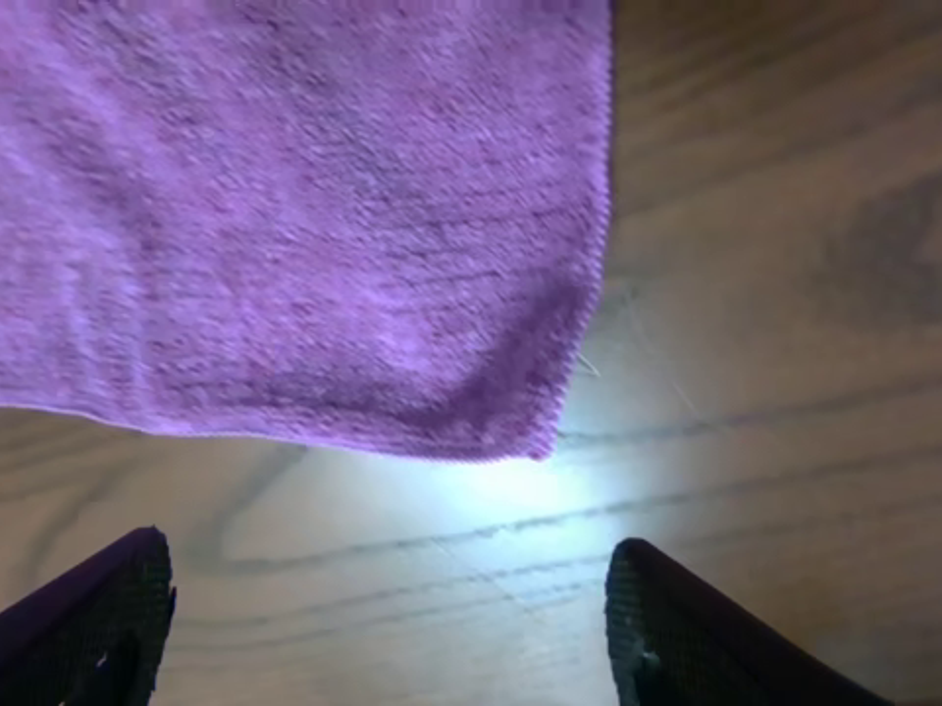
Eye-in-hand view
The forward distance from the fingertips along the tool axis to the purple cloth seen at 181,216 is 0.120 meters.
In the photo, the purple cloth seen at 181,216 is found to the left of the gripper.
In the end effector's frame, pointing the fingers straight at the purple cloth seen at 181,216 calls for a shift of 0.063 meters left and 0.028 meters up.
